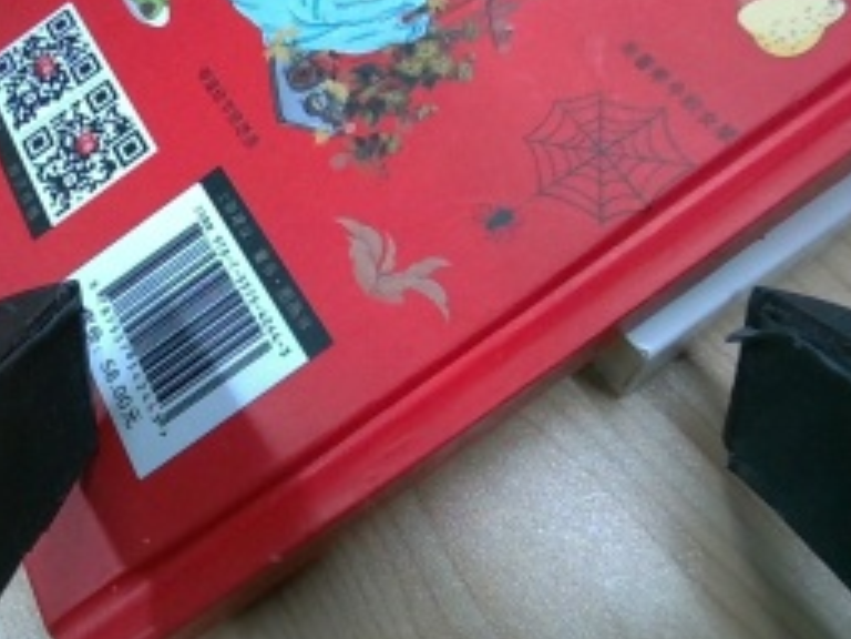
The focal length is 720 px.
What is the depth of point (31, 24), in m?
0.122
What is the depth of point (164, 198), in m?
0.098
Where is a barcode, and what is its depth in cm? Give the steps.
Location: (201, 317)
Edge pixels: (135, 352), (236, 289)
Apparent size = sqrt((236 - 135)^2 + (352 - 289)^2) = 119 px
Real size: about 1.5 cm
Depth = focal length * real size / apparent size = 720 * 1.5 / 119 = 9.1 cm
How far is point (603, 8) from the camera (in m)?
0.094
